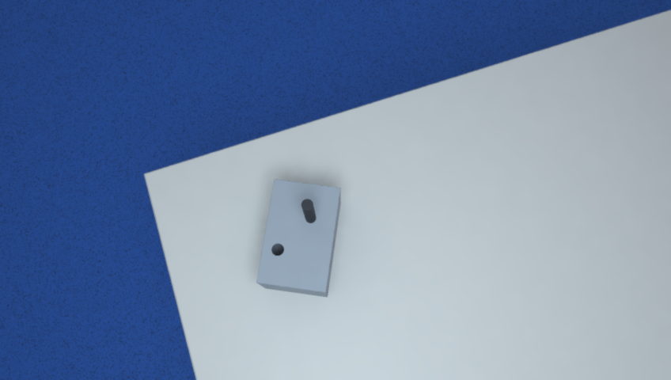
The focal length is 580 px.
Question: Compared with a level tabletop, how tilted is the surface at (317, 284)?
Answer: 0°.

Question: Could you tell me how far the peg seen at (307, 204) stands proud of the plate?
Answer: 6.9 cm.

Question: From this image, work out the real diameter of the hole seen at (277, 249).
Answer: 1.4 cm.

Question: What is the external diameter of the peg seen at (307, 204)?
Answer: 1.3 cm.

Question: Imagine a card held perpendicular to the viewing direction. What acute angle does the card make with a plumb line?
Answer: 76°.

